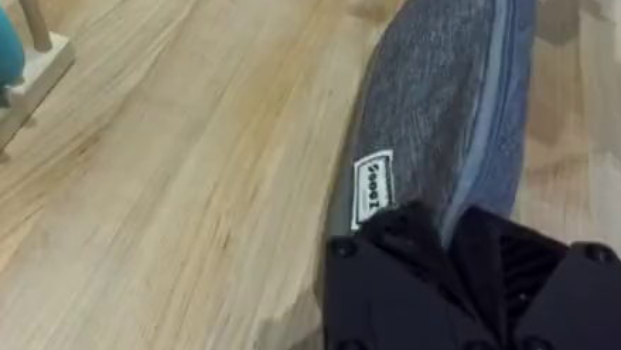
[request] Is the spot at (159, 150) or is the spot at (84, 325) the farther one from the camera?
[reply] The spot at (159, 150)
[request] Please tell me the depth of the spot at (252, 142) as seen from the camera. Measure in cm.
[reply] About 28.3 cm
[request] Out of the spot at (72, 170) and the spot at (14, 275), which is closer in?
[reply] The spot at (14, 275)
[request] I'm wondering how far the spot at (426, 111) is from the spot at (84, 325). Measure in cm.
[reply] About 16.7 cm
